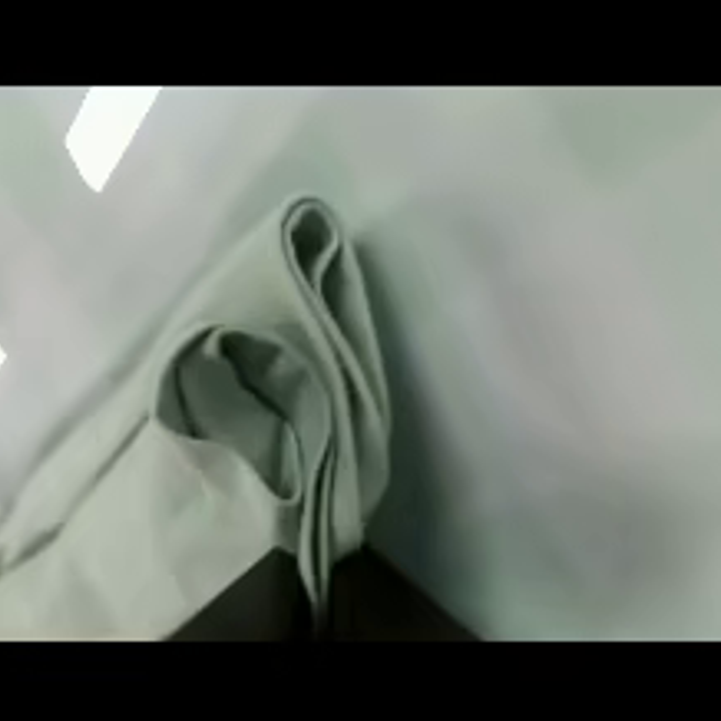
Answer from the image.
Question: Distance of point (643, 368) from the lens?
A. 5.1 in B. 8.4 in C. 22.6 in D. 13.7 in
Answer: A

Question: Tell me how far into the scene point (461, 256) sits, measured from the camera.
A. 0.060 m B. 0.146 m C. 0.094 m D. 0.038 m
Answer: B

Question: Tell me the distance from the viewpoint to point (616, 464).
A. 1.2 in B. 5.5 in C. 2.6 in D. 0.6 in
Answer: B

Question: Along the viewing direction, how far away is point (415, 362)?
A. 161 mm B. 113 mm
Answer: A

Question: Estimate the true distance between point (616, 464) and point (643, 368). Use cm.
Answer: 1.9 cm

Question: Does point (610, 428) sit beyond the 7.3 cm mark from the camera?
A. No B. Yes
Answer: B

